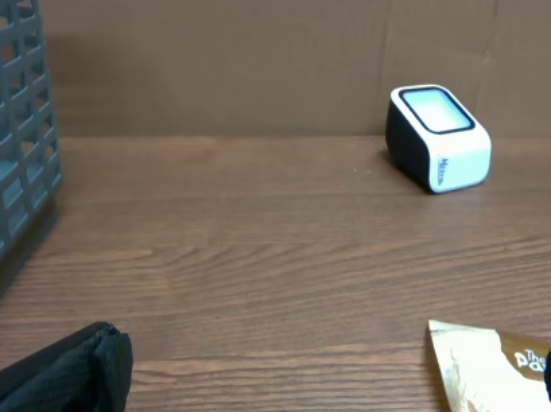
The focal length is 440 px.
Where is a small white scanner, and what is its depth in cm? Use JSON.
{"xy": [437, 139], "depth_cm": 47.6}
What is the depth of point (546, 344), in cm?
29.0
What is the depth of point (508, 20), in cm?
58.1
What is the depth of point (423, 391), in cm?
27.6
